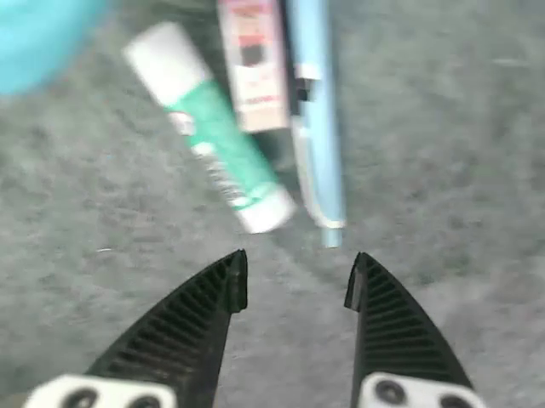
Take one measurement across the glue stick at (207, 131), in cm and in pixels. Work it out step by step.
Physical size ≈ 2.0 cm
Opposite edges: (189, 144), (232, 114)
Apparent size = √((232 - 189)² + (144 - 114)²) = 52 px
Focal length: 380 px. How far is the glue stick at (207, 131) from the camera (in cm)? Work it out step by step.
Distance = focal length × physical size / apparent size = 380 × 2.0 / 52 = 14.6 cm
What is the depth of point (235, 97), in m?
0.152
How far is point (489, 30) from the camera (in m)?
0.147
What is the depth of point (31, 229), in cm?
17.1
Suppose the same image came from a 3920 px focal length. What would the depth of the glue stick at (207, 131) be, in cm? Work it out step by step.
Distance = focal length × physical size / apparent size = 3920 × 2.0 / 52 = 150.8 cm
